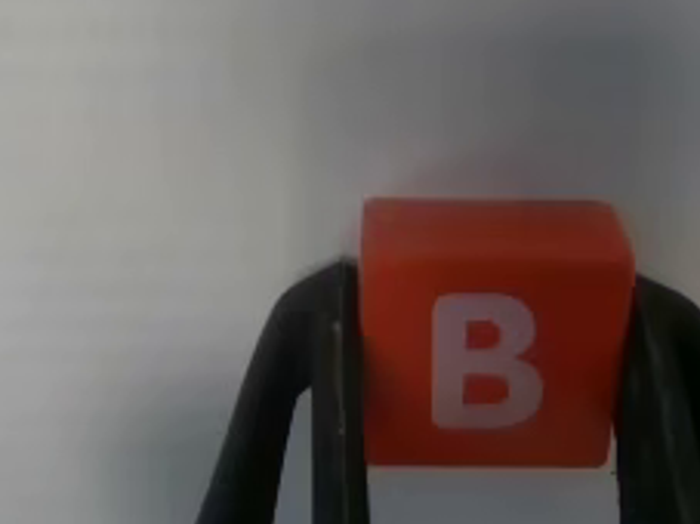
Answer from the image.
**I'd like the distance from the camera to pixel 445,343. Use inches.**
4.3 in

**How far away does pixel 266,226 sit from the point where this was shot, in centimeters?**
12.1 cm

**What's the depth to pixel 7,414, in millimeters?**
133 mm

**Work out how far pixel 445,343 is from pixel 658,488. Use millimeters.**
28 mm

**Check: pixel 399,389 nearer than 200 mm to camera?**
yes

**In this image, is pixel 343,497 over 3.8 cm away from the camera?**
yes

